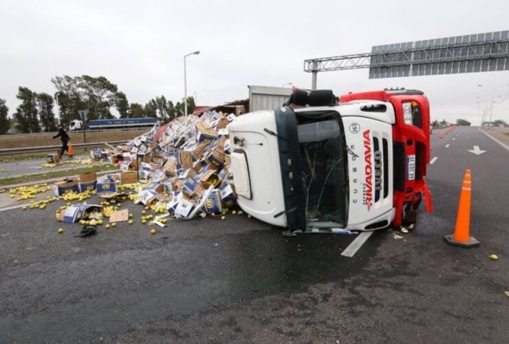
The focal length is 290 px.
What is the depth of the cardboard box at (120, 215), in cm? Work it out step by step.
Opposite edges: (109, 217), (129, 214)
True size ≈ 36.6 cm
Size in the image = sqrt((129 - 109)^2 + (217 - 214)^2) = 20 px
Distance = focal length * true size / size in the image = 290 * 36.6 / 20 = 530.7 cm
